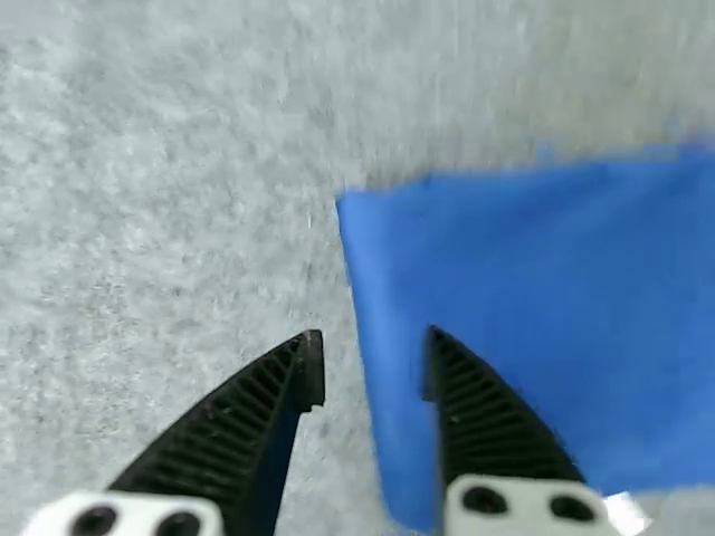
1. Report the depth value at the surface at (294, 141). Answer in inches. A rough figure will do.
Approximately 7 inches.
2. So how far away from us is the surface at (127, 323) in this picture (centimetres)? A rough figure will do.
Approximately 20 centimetres.
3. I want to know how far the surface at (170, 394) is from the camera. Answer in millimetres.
Approximately 203 millimetres.
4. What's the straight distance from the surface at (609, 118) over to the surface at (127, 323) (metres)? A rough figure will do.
Approximately 0.19 metres.
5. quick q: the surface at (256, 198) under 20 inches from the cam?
Yes.
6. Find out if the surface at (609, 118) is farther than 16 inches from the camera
No.
